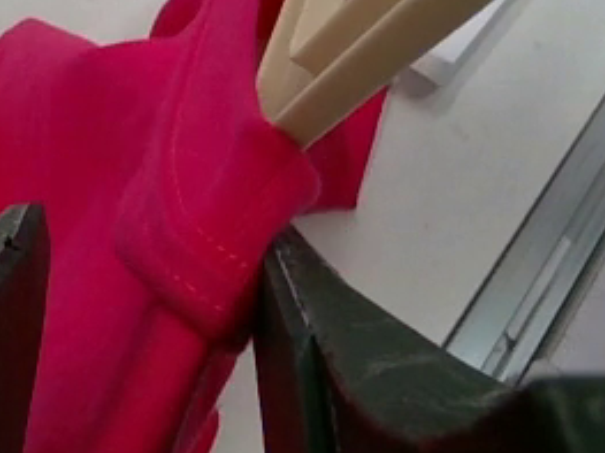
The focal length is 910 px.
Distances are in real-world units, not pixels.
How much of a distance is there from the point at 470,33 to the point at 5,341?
0.486m

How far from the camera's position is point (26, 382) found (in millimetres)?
125

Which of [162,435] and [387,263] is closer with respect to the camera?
[162,435]

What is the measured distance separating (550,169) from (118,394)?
0.465 metres

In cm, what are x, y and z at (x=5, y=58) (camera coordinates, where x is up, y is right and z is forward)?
(8.5, -15.1, 44.2)

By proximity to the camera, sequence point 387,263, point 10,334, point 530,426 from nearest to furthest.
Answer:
point 530,426
point 10,334
point 387,263

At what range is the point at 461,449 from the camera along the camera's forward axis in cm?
4.6

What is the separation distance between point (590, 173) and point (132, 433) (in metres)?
0.482

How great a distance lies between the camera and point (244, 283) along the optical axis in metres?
0.127

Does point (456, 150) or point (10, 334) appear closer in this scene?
point (10, 334)

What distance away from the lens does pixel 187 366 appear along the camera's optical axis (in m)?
0.126

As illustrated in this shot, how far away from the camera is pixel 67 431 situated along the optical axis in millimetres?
127

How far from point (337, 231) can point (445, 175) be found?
3.03 inches

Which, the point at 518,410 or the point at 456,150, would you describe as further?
the point at 456,150

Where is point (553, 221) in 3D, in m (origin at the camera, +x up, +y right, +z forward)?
(0.004, 0.141, 0.540)

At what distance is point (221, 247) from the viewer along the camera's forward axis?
126mm

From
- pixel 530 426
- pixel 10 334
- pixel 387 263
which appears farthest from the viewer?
pixel 387 263

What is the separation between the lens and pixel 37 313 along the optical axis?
13.3 centimetres

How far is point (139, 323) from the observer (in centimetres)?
12.8

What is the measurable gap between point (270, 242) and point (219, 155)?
0.015 metres

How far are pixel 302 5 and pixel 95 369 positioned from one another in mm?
64

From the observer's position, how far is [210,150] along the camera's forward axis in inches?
5.16

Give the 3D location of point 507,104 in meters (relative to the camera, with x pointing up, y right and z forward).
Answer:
(0.075, 0.123, 0.567)
